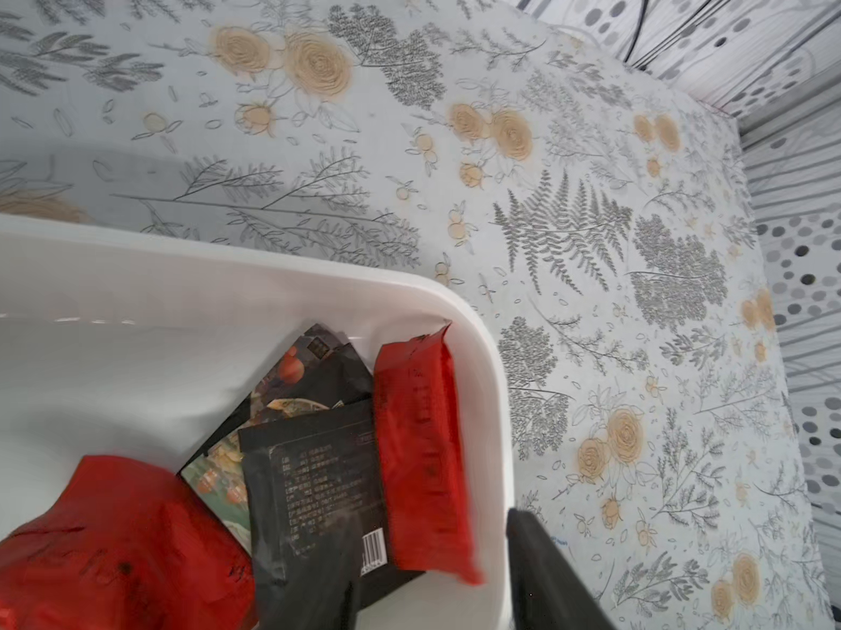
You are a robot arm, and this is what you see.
I want to know the distance between the gripper fingertips and the red tea bag at (416, 391).
A: 81 mm
B: 24 mm
C: 44 mm
D: 13 mm

A

